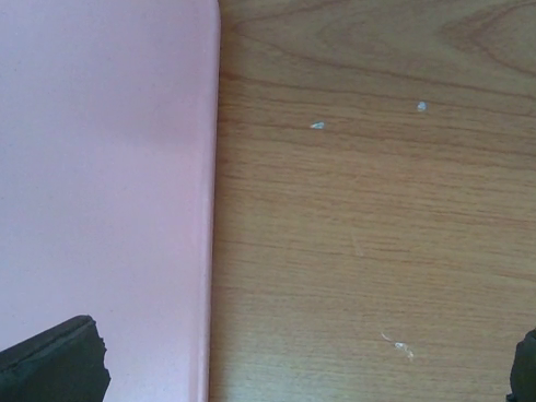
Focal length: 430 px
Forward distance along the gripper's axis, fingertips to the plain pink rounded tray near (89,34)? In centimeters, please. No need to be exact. ~9 centimeters.
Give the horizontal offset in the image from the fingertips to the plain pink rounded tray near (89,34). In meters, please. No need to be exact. Left 0.08 meters.
